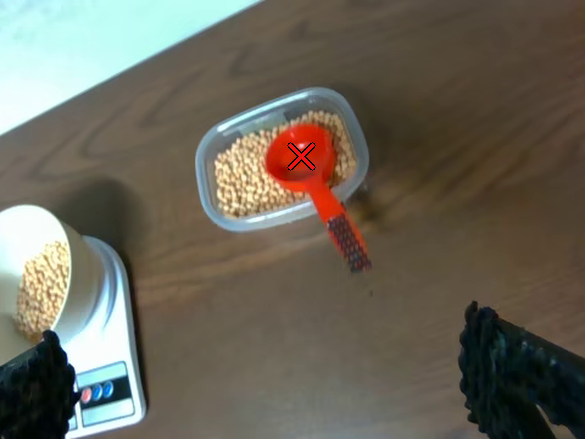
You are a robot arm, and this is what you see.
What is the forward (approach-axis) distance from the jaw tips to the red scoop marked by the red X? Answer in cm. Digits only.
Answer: 29.3
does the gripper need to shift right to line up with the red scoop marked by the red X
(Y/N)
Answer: Y
